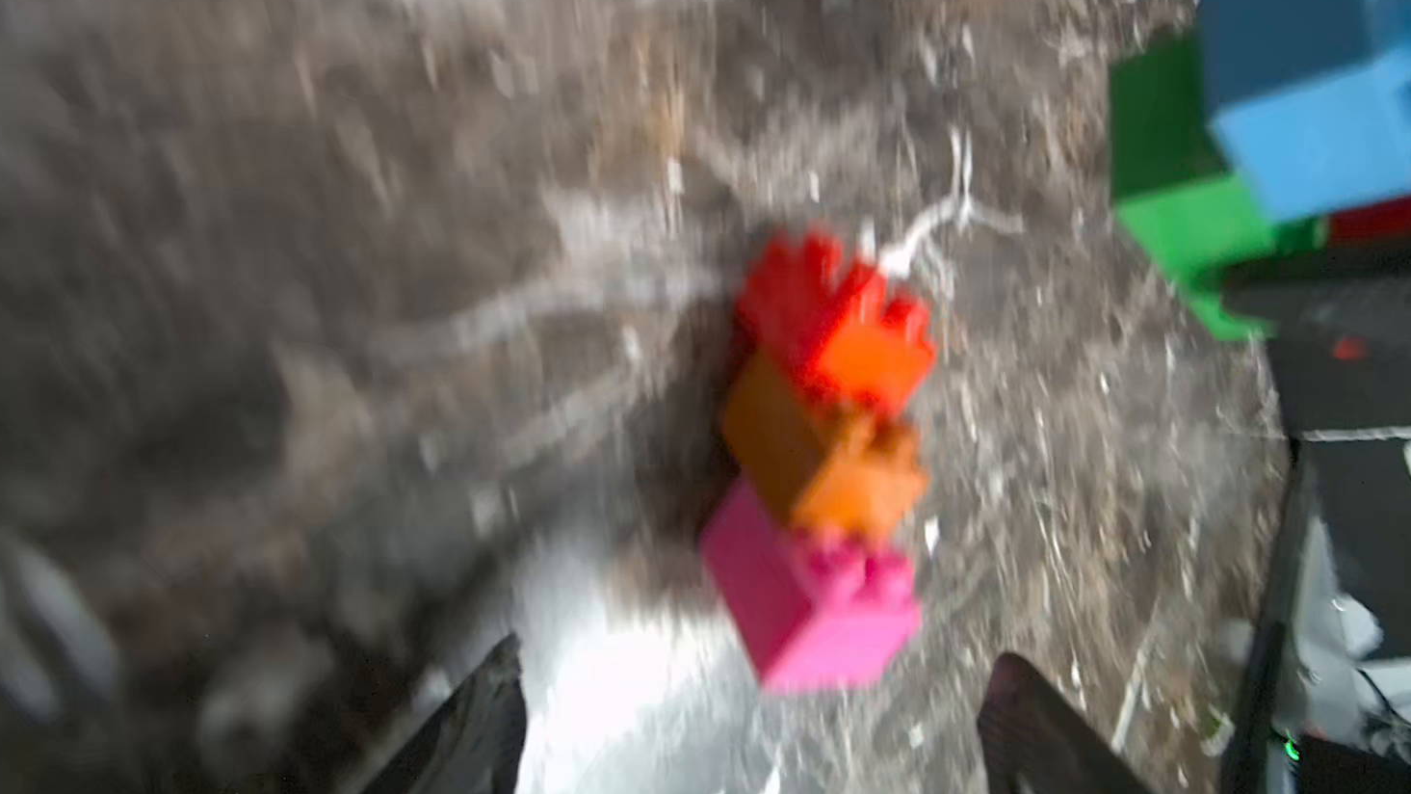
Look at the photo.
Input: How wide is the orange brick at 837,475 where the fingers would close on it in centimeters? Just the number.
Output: 2.5
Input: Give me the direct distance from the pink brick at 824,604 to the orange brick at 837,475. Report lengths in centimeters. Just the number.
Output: 2.1
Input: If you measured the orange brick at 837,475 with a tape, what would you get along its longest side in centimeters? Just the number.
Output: 4.4
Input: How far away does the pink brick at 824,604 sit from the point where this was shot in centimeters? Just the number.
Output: 11.3
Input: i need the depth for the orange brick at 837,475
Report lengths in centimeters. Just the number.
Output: 12.1
